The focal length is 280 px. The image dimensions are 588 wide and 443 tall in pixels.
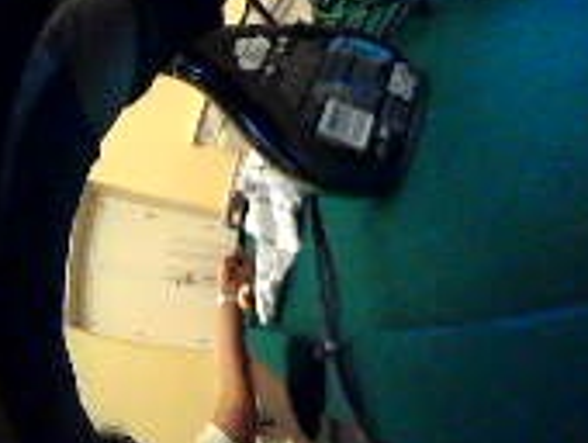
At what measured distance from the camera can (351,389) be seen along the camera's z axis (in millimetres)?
131

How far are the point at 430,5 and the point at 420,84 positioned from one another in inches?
4.90

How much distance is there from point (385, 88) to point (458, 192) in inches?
3.40

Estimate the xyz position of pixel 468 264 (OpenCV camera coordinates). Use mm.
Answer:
(79, 22, 114)

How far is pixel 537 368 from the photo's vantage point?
0.145 ft

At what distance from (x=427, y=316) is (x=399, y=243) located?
0.052 m

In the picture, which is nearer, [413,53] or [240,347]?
[413,53]

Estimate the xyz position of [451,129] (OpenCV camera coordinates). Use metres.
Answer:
(0.089, -0.055, 0.142)

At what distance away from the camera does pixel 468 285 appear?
112 mm

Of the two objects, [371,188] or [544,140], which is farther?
[371,188]

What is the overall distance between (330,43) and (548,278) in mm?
174

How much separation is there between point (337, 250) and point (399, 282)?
100 mm

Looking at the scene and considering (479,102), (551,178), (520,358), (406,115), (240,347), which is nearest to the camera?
(520,358)

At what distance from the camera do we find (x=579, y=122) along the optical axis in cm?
6.4

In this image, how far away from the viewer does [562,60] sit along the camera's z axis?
72 mm

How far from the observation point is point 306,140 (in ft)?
0.524

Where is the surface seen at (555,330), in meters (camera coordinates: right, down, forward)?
(0.055, 0.028, 0.042)

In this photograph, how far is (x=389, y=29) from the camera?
0.272 metres

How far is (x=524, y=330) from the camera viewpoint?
0.050 metres

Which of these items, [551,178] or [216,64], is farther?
[216,64]

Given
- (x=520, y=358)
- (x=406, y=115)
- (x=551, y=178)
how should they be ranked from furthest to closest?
(x=406, y=115)
(x=551, y=178)
(x=520, y=358)

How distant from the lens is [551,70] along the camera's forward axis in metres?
0.078

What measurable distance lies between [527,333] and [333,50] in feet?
0.577
